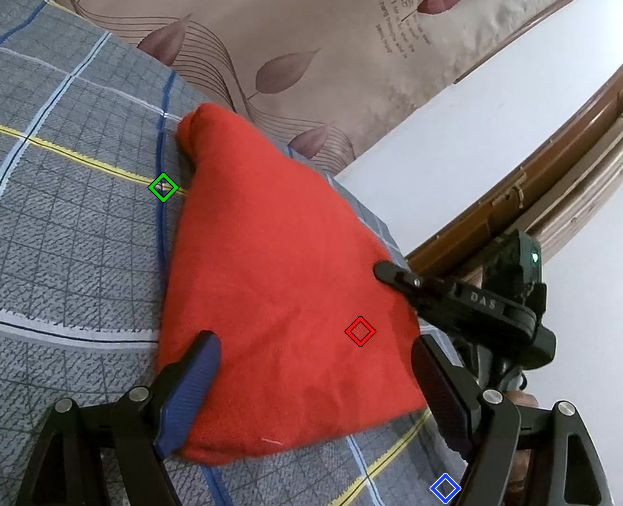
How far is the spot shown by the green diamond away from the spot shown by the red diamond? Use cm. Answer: 16.5 centimeters.
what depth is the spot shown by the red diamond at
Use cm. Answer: 18.5 centimeters.
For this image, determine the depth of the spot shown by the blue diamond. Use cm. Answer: 19.2 centimeters.
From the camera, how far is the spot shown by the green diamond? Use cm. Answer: 17.7 centimeters.
